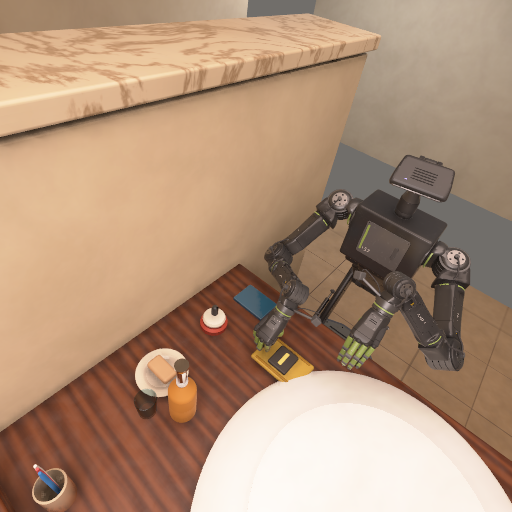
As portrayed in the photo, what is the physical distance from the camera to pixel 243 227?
4.333 ft

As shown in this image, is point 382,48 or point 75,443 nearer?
point 75,443

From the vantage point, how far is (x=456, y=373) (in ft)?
7.32

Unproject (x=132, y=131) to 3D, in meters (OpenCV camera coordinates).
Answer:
(-0.259, -0.261, 0.725)

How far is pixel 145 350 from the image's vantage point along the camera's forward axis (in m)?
1.12

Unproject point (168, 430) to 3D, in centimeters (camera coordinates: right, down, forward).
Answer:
(-24.3, 48.4, 95.8)

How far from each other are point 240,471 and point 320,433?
0.767 feet

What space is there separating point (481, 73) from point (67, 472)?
4212mm

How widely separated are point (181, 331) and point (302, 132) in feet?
2.75

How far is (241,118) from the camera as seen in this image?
97.1 centimetres

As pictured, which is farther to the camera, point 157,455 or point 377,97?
point 377,97

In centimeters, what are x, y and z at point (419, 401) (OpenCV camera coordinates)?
(52.1, 46.4, 110.2)

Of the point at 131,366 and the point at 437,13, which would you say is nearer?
the point at 131,366

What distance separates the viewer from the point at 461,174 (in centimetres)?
378.5

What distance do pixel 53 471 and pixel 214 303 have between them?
0.67 meters

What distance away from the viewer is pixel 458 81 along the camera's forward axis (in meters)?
3.42

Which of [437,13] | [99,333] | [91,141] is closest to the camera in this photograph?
[91,141]

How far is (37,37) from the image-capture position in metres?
0.72

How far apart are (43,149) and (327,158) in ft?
4.03

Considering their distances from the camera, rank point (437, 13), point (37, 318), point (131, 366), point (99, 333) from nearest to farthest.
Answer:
point (37, 318) → point (99, 333) → point (131, 366) → point (437, 13)

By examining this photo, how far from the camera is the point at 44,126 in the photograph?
21.99 inches

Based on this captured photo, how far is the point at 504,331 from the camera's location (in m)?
2.54

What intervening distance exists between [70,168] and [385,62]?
405.5 cm
